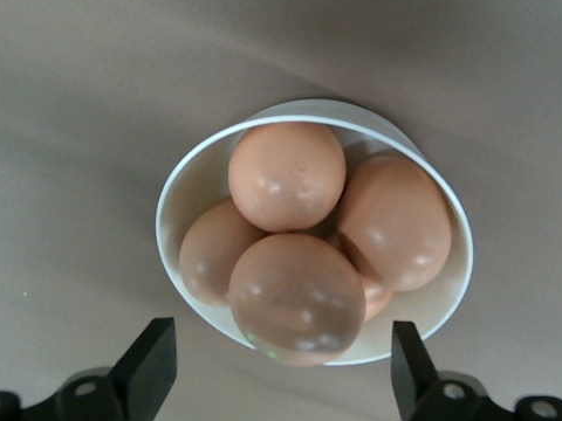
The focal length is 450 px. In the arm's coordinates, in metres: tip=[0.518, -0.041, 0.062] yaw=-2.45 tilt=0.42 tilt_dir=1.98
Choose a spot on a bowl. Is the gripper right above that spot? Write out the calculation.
Bowl: at (198, 181)
Spot straight below the gripper: (286, 337)
Error right in the picture: about -0.041 m
Error up in the picture: about 0.039 m
Picture right, in the arm's axes = (cos(yaw), sin(yaw)) = (cos(-2.45), sin(-2.45)) = (-0.770, -0.638)
Picture up, in the arm's axes = (-sin(yaw), cos(yaw)) = (0.638, -0.770)
Move = error right * picture right + error up * picture up = -0.041 * (-0.770, -0.638) + 0.039 * (0.638, -0.770) = (0.056, -0.004) m
Goal = tip + move = (0.518, -0.041) + (0.056, -0.004) = (0.574, -0.045) m
Distance to move = sqrt(0.056^2 + (-0.004)^2) = 0.056 m
Lined up (within 0.02 m)? 0.056 >= 0.02, so no
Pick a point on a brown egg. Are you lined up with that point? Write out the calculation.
Brown egg: at (296, 298)
Spot straight below the gripper: (286, 337)
Error right in the picture: about 0.006 m
Error up in the picture: about 0.030 m
Picture right, in the arm's axes = (cos(yaw), sin(yaw)) = (cos(-2.45), sin(-2.45)) = (-0.770, -0.638)
Picture up, in the arm's axes = (-sin(yaw), cos(yaw)) = (0.638, -0.770)
Move = error right * picture right + error up * picture up = 0.006 * (-0.770, -0.638) + 0.030 * (0.638, -0.770) = (0.015, -0.027) m
Goal = tip + move = (0.518, -0.041) + (0.015, -0.027) = (0.533, -0.068) m
Distance to move = sqrt(0.015^2 + (-0.027)^2) = 0.031 m
Lined up (within 0.02 m)? 0.031 >= 0.02, so no
